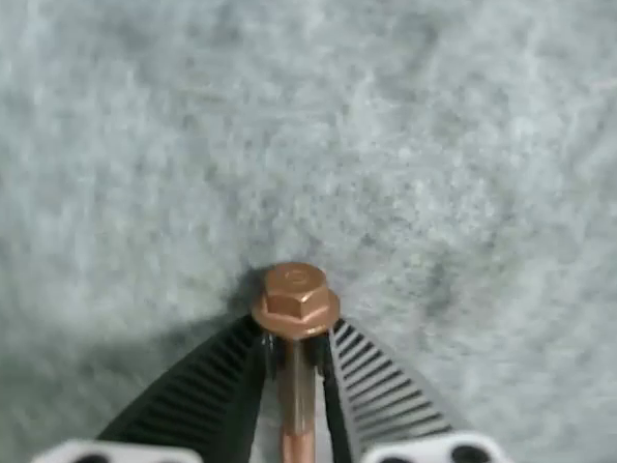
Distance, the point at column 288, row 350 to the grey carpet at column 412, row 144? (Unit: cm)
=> approximately 5.7 cm
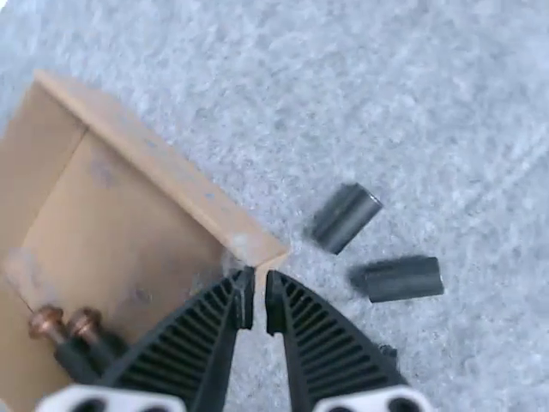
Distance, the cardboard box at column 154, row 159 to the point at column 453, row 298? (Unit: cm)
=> approximately 16.6 cm
